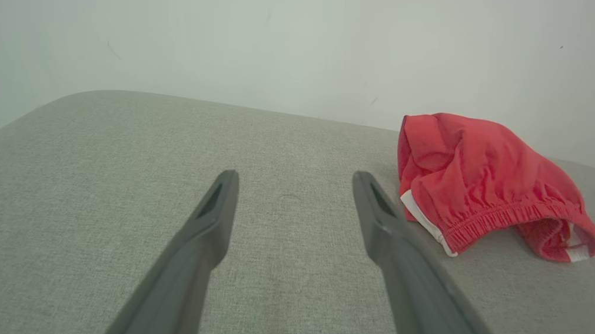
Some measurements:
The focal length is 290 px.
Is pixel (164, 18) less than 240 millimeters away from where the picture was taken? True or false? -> False.
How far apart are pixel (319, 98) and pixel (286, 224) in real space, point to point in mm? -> 467
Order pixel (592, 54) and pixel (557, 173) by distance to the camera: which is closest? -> pixel (557, 173)
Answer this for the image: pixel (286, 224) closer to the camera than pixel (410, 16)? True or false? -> True.
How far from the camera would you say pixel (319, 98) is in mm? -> 661
